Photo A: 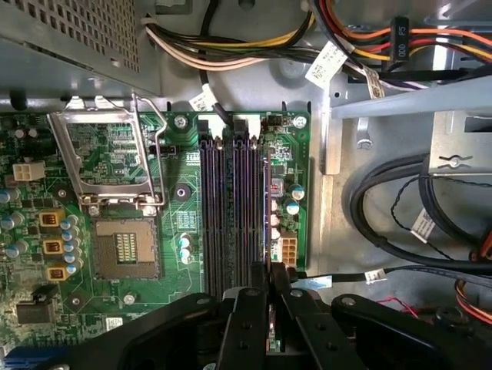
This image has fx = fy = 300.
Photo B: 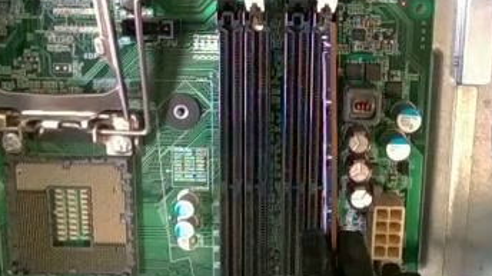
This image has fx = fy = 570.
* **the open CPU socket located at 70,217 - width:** 0.041 m.
